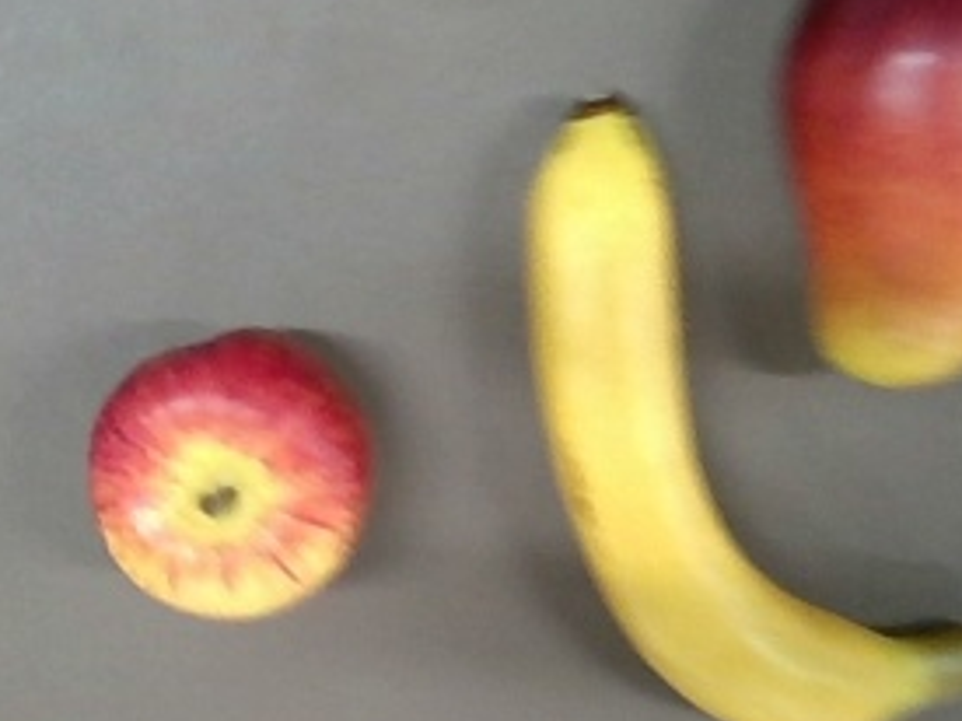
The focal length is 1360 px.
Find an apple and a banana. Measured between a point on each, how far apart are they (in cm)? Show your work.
Apple: pixel (232, 460), depth ≈ 32.7 cm
Banana: pixel (760, 656), depth ≈ 35.5 cm
Offset in the image plane ≈ 14.5 cm
Depth offset = 35.5 − 32.7 = 2.8 cm
Distance = √(offset in the image plane² + depth offset²) = √(14.5² + 2.8²) = 14.8 cm
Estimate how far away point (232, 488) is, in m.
0.328
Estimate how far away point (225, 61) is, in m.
0.374
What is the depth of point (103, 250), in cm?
38.3
